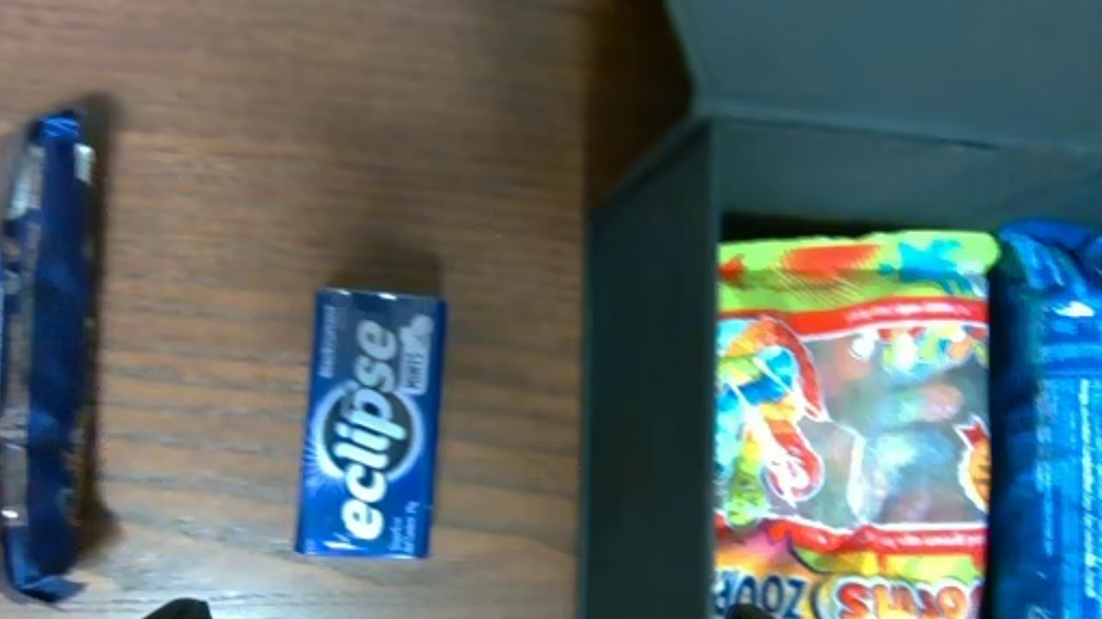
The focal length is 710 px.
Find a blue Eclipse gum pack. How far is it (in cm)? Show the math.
Location: (379, 332)
Edge pixels: (362, 555), (381, 294)
Apparent size = sqrt((381 - 362)^2 + (555 - 294)^2) = 262 px
True size: about 7.5 cm
Depth = focal length * true size / apparent size = 710 * 7.5 / 262 = 20.3 cm
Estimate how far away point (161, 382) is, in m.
0.22
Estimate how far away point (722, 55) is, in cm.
16.4
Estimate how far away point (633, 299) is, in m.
0.20
